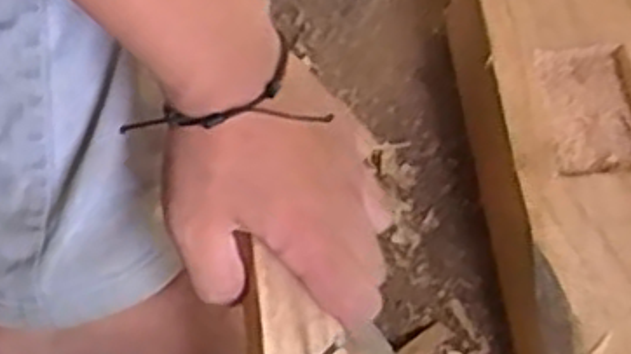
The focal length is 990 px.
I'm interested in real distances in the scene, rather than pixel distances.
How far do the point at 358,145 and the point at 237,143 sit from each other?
0.230 feet

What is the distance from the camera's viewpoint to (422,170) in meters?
0.633

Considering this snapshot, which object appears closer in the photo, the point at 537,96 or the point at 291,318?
the point at 291,318

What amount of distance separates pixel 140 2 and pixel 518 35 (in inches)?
12.44

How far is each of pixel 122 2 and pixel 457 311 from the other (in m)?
0.326

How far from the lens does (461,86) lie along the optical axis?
63.8 centimetres

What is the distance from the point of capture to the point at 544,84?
608 millimetres

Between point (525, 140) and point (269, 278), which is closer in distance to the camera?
point (269, 278)

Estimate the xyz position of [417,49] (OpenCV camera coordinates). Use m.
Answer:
(0.067, -0.084, 0.665)

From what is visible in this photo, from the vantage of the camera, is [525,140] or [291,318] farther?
[525,140]

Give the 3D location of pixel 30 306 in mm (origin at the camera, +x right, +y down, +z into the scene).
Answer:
(-130, 59, 441)

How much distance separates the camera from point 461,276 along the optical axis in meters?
0.610

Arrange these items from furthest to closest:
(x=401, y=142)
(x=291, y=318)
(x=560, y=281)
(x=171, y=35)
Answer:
(x=401, y=142) → (x=560, y=281) → (x=291, y=318) → (x=171, y=35)

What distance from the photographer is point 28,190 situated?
1.442 feet

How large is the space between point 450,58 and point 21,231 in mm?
319

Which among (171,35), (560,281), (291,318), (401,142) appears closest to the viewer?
(171,35)

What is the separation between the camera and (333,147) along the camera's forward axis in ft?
1.365

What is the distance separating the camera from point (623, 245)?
57.2 centimetres

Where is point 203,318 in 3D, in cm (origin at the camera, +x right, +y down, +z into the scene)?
(-5.5, 7.0, 48.2)

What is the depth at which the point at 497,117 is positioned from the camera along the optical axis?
1.934 feet

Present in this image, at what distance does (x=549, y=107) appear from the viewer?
0.607 meters

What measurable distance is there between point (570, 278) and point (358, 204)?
183mm

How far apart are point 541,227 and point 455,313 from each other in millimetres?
76
